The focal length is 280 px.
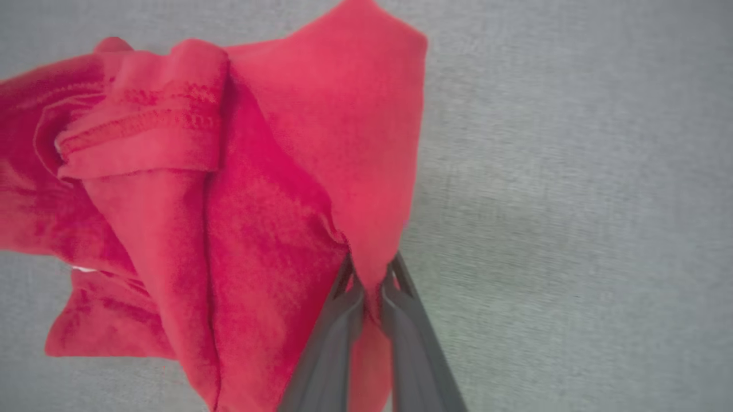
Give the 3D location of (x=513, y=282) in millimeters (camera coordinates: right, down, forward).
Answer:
(88, 47, 167)

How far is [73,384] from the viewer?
0.18m

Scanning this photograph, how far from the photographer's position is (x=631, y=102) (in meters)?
0.18

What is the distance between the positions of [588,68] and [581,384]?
20.4 cm

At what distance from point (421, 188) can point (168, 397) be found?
206 mm

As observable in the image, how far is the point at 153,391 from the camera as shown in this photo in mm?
172

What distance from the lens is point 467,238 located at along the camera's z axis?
171mm

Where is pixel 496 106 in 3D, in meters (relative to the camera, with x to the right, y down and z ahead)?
(0.085, -0.064, 0.183)

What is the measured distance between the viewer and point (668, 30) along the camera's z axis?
0.646ft

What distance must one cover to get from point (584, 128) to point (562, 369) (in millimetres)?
151

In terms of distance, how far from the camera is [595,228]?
0.559 ft

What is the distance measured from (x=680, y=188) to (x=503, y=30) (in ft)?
0.52

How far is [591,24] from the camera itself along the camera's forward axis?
197 mm

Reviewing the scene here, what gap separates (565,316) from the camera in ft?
0.54

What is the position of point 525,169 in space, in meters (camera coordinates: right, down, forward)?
(0.101, -0.022, 0.176)

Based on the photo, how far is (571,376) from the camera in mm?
158

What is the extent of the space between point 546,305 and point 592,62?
0.558ft

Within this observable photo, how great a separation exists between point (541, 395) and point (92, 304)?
10.51 inches
